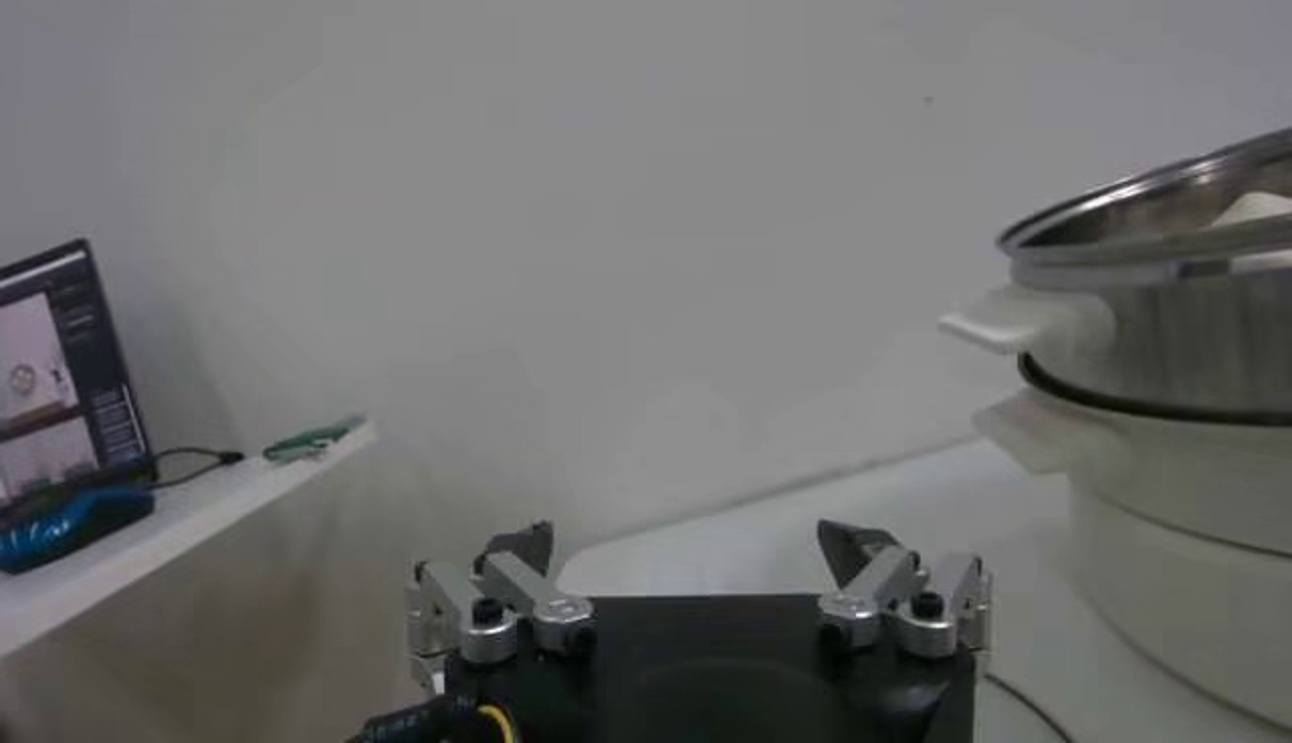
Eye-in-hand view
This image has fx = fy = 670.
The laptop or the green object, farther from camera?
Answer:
the laptop
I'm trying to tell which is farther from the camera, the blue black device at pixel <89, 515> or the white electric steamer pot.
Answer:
the blue black device
